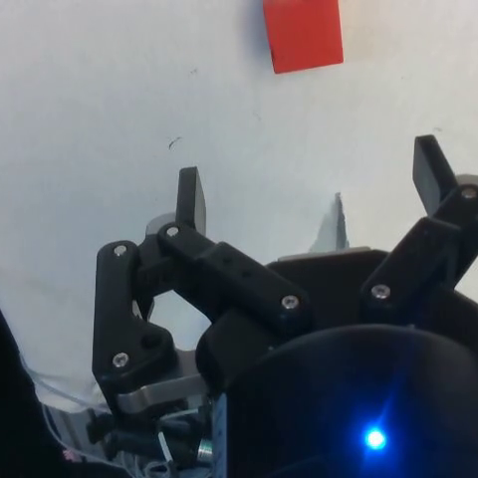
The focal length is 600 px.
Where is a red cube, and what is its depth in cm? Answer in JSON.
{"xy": [302, 36], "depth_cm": 40.9}
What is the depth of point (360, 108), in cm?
49.6
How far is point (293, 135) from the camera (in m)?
0.518
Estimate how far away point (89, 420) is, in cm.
85.6
